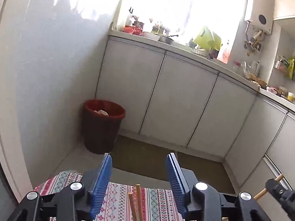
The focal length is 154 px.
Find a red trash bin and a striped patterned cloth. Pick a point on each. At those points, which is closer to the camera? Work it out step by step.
Red trash bin: pixel (102, 125), depth ≈ 87.6 cm
Striped patterned cloth: pixel (113, 216), depth ≈ 37.2 cm
Comparison: 37.2 < 87.6
Closer to the camera: striped patterned cloth
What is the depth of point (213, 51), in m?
1.34
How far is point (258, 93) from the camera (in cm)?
93.2
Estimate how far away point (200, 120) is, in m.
1.10
